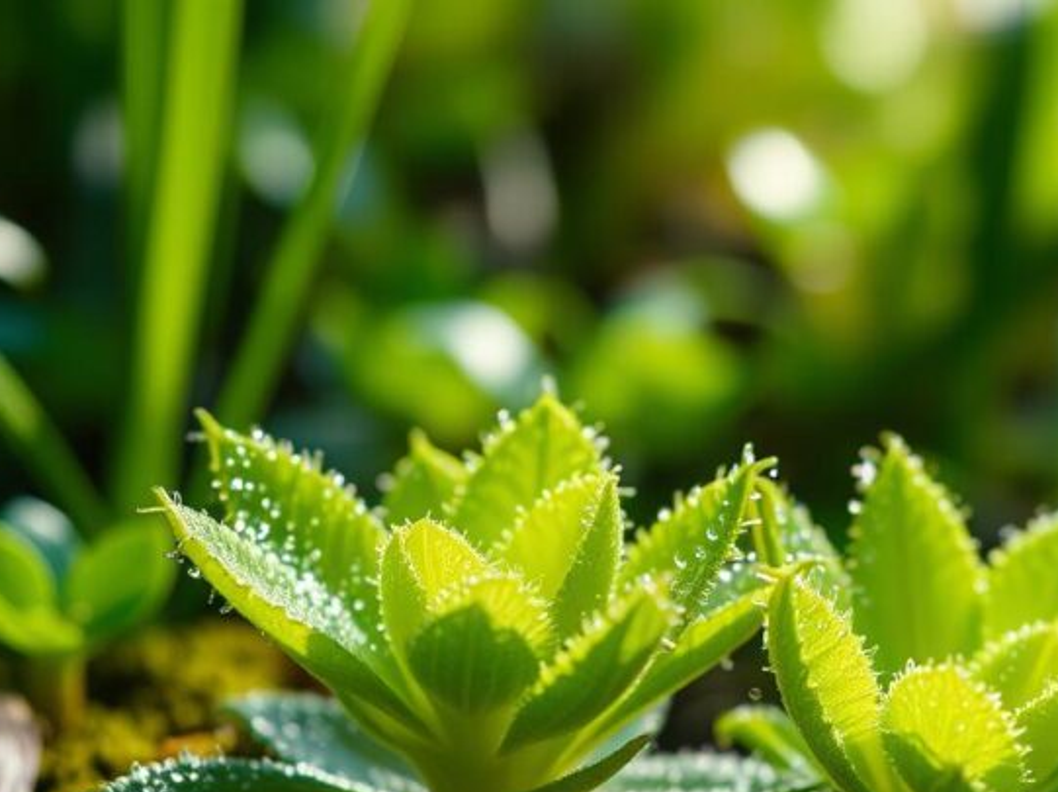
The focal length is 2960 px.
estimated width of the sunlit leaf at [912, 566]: 0.4 in
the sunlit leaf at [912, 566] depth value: 9.0 in
